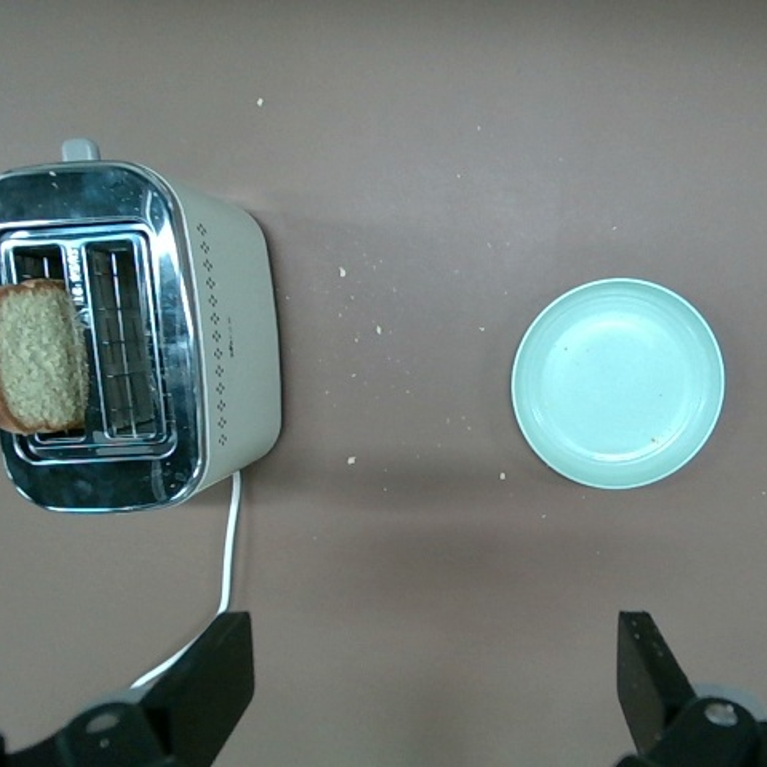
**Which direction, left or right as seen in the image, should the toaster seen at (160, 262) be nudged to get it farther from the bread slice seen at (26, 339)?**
right

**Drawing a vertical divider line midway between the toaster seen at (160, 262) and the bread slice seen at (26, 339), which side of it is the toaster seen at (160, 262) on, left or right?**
right

